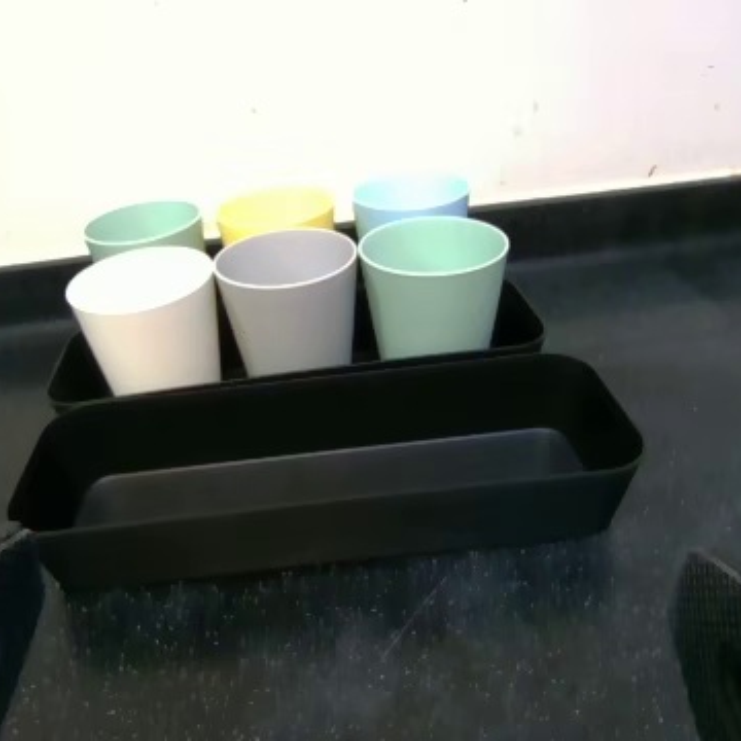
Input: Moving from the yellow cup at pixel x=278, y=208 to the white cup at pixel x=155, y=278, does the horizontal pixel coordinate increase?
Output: no
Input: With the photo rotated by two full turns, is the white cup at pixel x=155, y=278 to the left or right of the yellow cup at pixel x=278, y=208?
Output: left
